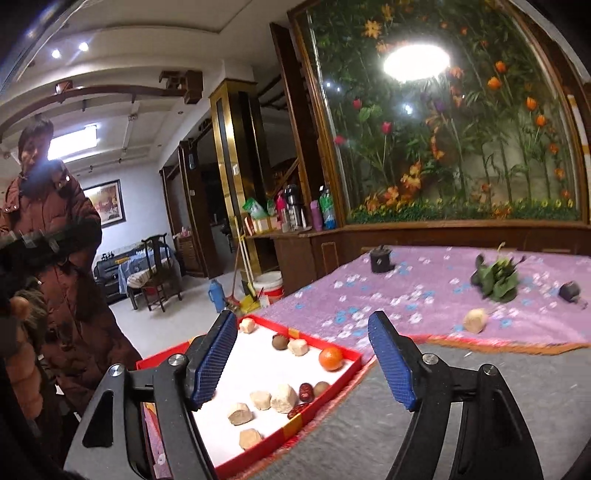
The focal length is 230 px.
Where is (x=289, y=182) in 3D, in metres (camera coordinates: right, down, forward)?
(-0.125, -0.736, 2.233)

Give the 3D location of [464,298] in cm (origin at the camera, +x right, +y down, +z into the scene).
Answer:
(32.4, 8.8, 36.0)

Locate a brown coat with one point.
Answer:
(69, 301)

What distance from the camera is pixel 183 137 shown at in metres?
3.147

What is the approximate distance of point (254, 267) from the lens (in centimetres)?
237.4

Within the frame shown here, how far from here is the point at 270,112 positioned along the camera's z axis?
12.343ft

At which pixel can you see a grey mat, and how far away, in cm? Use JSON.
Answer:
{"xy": [369, 424], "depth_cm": 17.8}

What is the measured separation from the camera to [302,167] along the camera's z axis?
1705mm

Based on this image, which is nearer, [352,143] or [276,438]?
[276,438]

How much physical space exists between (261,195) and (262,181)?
15.2 cm

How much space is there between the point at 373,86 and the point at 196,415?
1754 millimetres

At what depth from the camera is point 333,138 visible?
1.523 m

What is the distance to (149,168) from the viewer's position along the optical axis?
13.601 ft

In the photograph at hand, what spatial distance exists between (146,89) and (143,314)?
2841 millimetres

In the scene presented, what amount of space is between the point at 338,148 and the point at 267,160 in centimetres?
107.4

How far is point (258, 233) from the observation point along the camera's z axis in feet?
6.934

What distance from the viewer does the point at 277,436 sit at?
0.166 metres

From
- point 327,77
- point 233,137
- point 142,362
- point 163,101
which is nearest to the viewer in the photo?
point 142,362

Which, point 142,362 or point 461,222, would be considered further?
point 461,222

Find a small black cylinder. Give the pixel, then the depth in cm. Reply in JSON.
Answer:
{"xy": [380, 260], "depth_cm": 59.3}
